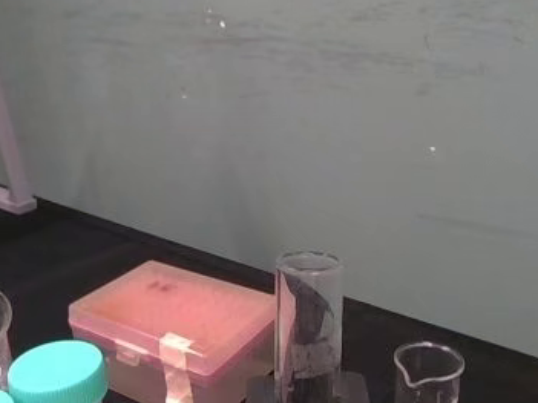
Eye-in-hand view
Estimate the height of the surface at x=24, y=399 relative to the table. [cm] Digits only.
12.1

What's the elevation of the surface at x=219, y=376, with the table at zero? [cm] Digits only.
3.9

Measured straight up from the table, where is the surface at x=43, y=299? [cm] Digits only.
0.0

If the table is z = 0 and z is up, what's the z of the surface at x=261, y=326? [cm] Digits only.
4.8

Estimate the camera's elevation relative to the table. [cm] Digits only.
25.8

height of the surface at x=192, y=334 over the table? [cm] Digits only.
5.4

